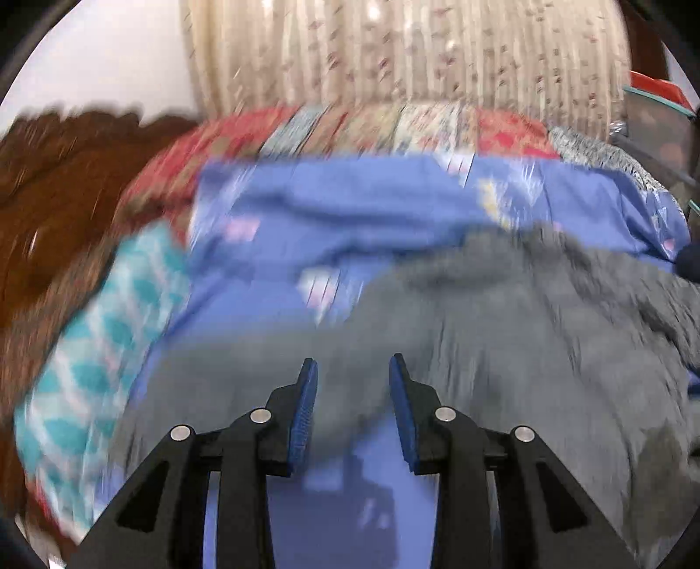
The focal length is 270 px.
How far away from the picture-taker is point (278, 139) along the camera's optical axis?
1.662 ft

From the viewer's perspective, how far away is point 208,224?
0.478 meters

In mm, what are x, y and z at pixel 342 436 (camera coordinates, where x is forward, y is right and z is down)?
(240, -8, 135)

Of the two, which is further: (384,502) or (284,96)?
(284,96)

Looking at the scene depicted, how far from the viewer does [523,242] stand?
35.8 cm

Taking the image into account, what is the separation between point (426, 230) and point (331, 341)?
237mm

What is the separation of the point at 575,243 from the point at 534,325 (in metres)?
0.207

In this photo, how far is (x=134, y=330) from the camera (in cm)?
33.2

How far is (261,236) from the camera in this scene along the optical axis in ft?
1.579

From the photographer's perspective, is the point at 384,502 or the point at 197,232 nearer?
the point at 384,502

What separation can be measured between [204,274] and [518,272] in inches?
20.95

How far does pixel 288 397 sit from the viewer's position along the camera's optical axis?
0.100 metres

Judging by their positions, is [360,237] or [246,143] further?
[246,143]

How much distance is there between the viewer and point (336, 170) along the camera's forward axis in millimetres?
470

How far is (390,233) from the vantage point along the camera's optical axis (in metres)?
0.418

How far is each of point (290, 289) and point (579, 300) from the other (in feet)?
1.350

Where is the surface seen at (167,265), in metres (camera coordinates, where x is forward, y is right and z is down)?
(0.427, -0.349, -0.062)

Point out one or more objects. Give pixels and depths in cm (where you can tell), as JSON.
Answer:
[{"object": "cream curtain", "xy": [394, 48]}, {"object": "blue patterned sheet", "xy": [333, 210], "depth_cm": 44.9}, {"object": "dark wooden headboard", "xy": [57, 184]}, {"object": "red patchwork quilt", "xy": [394, 127], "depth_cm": 47.2}]
